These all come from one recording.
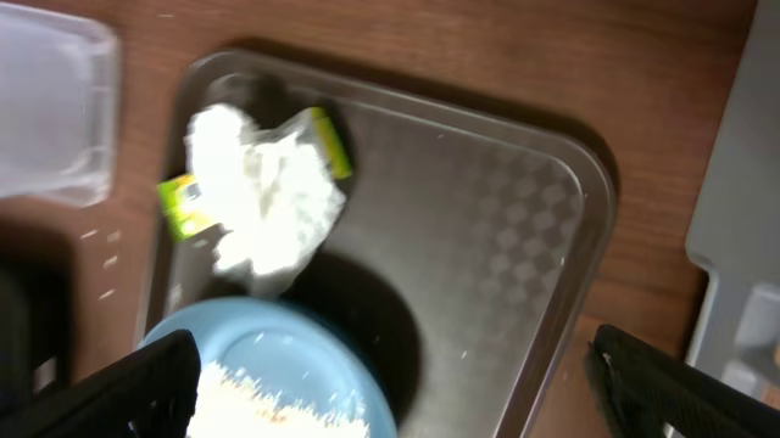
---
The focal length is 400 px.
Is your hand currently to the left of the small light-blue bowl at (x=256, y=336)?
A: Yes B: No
B
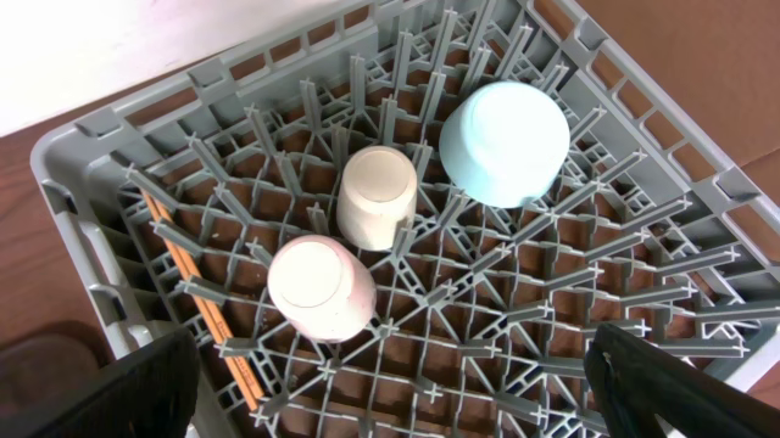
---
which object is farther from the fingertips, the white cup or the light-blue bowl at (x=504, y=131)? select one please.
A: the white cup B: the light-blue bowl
B
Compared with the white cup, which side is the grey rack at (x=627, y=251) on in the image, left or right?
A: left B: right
B
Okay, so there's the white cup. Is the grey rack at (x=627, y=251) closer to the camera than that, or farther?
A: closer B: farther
B
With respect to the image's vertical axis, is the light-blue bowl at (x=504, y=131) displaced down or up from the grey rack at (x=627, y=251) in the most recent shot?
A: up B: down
A
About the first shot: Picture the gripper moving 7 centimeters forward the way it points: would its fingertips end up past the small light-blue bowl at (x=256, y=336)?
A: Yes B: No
B
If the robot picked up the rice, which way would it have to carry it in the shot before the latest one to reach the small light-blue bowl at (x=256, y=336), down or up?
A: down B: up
B
